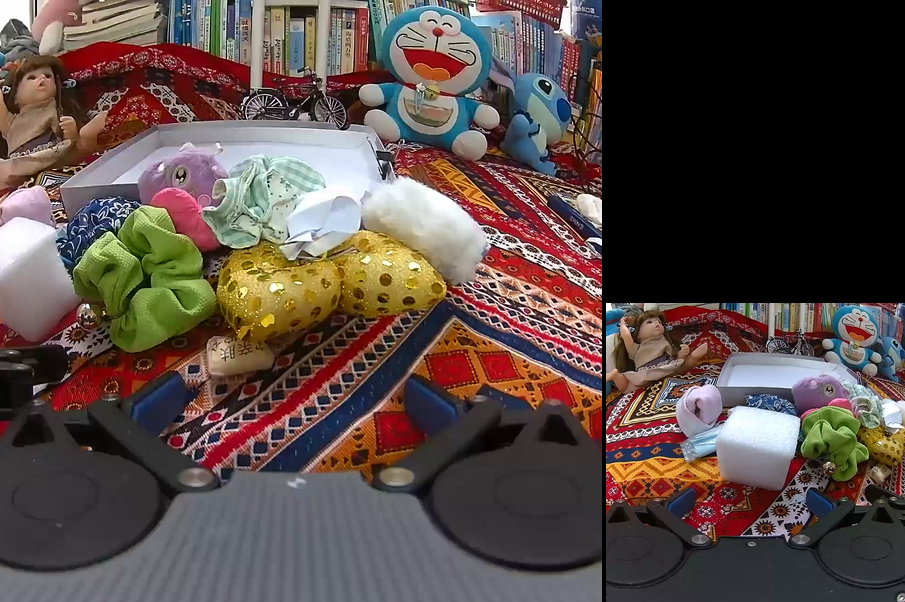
Prompt: Would the spot at pixel (721,490) be more than 30 cm from the camera in this shot? Return a boolean.
Response: false

Prompt: Would the foam block at pixel (757,445) be more than 30 cm from the camera in this shot? Return a boolean.
Response: false

Prompt: Would the spot at pixel (637,491) be more than 11 cm from the camera in this shot? Return a boolean.
Response: true

Prompt: Would the spot at pixel (688,466) be more than 7.3 cm from the camera in this shot? Return a boolean.
Response: true

Prompt: Would the spot at pixel (670,458) be more than 10 cm from the camera in this shot? Return a boolean.
Response: true

Prompt: Would the spot at pixel (777,495) be more than 23 cm from the camera in this shot? Return a boolean.
Response: false

Prompt: Depth to the spot at pixel (830,524), please. Report lengths in cm.
Response: 6.8 cm

